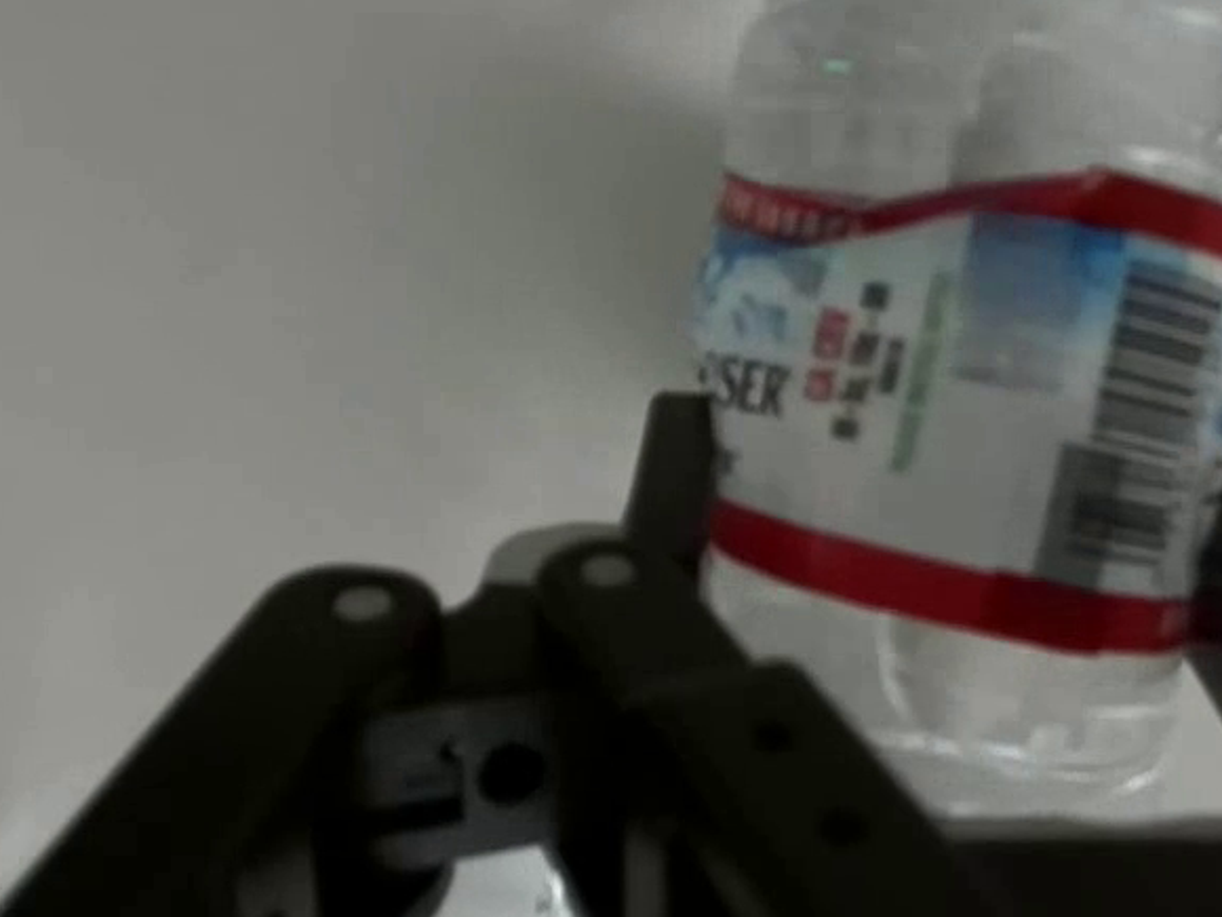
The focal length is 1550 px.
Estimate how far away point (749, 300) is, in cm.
15.1
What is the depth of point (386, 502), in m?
0.205
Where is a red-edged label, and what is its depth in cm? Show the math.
Pixel: (1003, 386)
Opposite edges: (917, 618), (1014, 182)
Size in pixels = √((1014 − 917)² + (618 − 182)²) = 447 px
Actual size ≈ 4.0 cm
Distance = focal length × actual size ÷ size in pixels = 1550 × 4.0 ÷ 447 = 13.9 cm
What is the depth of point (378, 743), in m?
0.106
